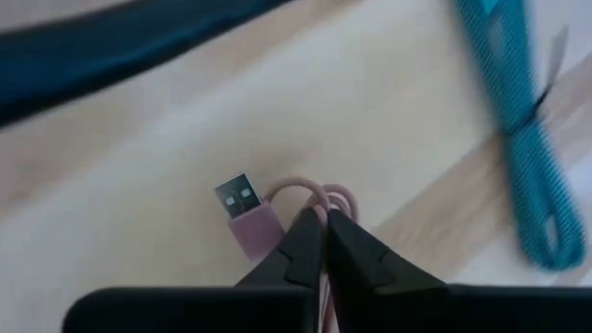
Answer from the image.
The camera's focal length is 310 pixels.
The pink plug housing @ column 256, row 229 lies at roughly 4.3 inches from the camera.
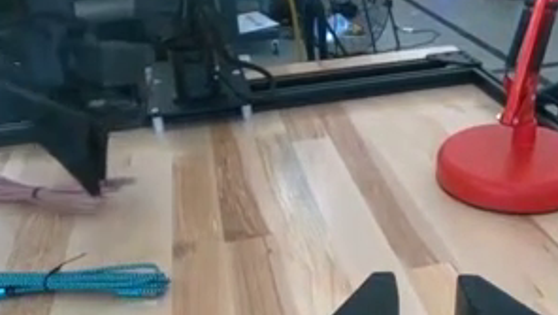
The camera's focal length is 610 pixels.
The point at column 298, row 159 lies at roughly 25.7 inches from the camera.
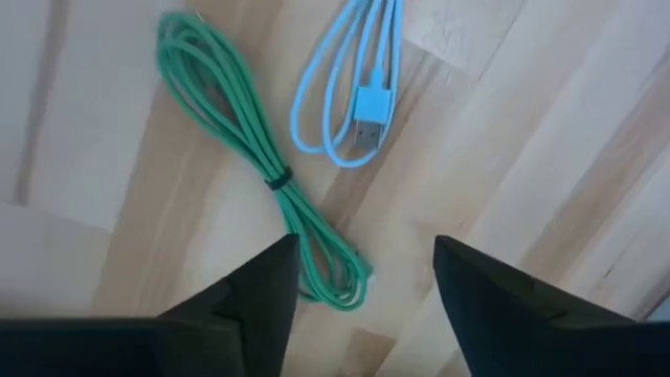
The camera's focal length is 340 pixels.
The point at column 98, row 72 lies at roughly 6.0 inches from the camera.
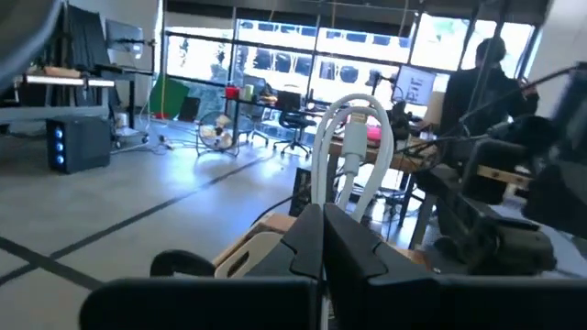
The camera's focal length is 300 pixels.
The point at column 381, row 202 lies at roughly 115.2 inches from the camera.
